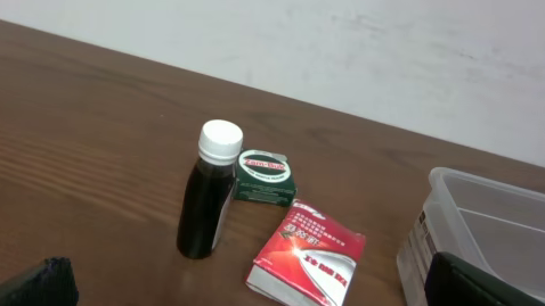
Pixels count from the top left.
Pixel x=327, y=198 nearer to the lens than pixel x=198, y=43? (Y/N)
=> Y.
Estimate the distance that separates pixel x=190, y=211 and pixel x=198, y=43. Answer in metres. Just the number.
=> 0.392
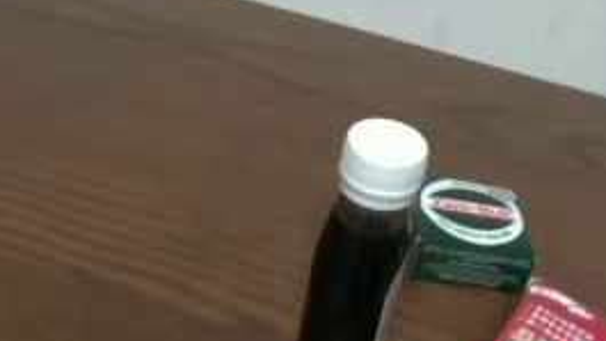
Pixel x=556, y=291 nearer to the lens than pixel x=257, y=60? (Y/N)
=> Y.
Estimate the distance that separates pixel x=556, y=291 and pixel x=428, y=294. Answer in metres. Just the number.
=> 0.070
